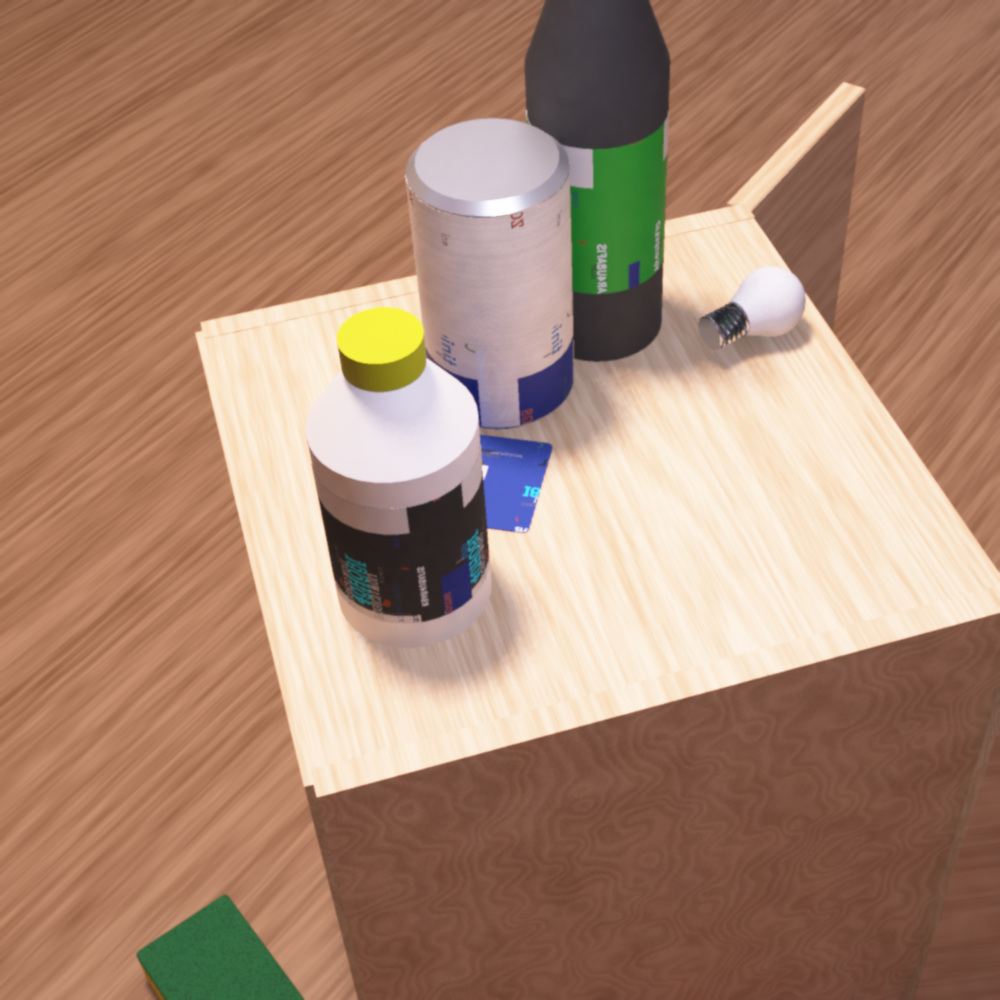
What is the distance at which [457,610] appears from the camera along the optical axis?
0.601 metres

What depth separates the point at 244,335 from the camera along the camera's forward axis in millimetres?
744

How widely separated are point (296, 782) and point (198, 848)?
0.086m

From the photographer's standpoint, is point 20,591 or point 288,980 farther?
point 20,591

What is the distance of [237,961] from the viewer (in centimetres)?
102.9

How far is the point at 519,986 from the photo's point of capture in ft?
2.324

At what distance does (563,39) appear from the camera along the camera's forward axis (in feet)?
2.011

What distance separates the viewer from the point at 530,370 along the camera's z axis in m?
0.664

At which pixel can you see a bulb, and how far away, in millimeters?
[756, 308], 702 millimeters

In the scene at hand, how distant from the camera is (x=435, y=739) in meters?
0.576

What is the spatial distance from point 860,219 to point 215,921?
98.2cm

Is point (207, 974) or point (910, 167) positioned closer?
point (207, 974)

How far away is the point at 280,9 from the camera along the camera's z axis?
1973 mm

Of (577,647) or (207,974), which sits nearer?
(577,647)

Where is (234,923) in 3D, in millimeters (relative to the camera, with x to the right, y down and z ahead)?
(-179, 285, 1049)

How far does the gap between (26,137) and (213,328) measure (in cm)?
117.5

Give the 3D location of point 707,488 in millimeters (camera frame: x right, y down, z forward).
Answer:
(88, -5, 659)

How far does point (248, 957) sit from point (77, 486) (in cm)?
52.7
